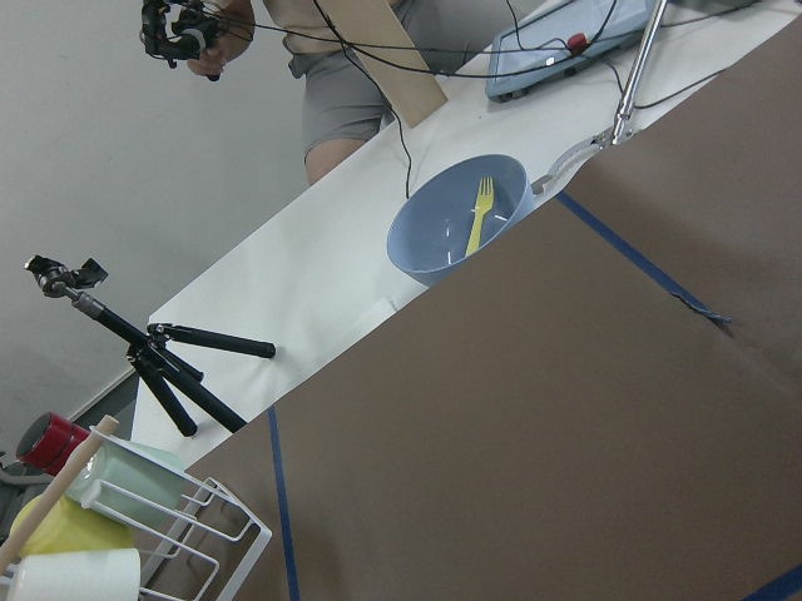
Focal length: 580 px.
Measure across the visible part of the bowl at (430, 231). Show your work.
Real span ≈ 19.5 cm
Opposite edges: (392, 262), (521, 165)
Span in the image = sqrt((521 - 392)^2 + (262 - 165)^2) = 161 px
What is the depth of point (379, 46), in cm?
105.3
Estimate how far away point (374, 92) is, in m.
1.348
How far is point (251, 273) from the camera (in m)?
1.154
